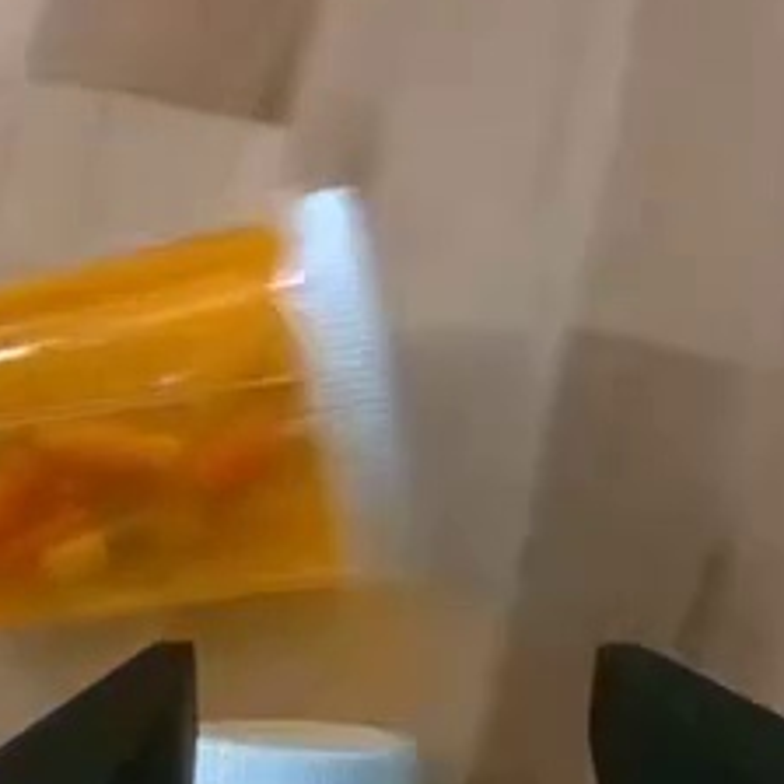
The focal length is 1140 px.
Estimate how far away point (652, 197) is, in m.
0.156
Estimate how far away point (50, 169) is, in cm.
15.9
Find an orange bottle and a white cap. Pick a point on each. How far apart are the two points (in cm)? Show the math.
Orange bottle: pixel (89, 442), depth: about 12.3 cm
White cap: pixel (285, 768), depth: about 12.9 cm
Difference across the image: about 4.2 cm
Depth difference = 12.9 - 12.3 = 0.6 cm
Total distance = sqrt(difference across the image^2 + depth difference^2) = sqrt(4.2^2 + 0.6^2) = 4.2 cm
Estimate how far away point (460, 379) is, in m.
0.154
